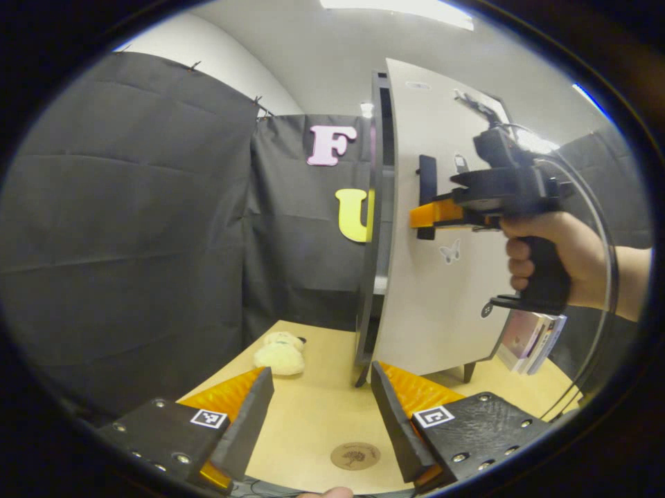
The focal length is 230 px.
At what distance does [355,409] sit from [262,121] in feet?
5.547

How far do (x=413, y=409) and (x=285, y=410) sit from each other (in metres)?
0.489

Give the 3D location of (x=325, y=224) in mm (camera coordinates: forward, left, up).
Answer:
(1114, 36, 142)

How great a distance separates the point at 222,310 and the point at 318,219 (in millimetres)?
726

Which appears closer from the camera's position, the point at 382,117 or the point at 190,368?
the point at 382,117

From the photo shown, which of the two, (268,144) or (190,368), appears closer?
(190,368)

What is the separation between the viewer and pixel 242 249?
109.1 centimetres

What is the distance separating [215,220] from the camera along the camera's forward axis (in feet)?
3.112

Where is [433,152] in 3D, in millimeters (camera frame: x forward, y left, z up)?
(341, -188, 200)

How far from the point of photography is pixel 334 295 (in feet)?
3.600

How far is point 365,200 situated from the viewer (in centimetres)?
112.1

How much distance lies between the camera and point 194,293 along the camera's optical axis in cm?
84.3

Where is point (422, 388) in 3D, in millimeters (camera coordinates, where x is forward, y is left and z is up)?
(97, -55, -91)

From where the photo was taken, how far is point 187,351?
771 mm

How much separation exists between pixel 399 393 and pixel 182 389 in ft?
3.890

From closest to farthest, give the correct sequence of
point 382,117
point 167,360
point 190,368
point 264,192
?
point 382,117
point 167,360
point 190,368
point 264,192

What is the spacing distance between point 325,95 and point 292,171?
218.1cm

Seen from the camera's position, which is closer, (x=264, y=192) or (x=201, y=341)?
(x=201, y=341)

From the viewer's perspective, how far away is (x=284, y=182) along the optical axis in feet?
3.722

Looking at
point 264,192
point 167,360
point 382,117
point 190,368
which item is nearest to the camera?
point 382,117

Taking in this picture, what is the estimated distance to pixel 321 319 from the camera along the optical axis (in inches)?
43.92

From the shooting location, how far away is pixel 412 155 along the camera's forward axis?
1.105 ft

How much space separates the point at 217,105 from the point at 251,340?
155.1cm
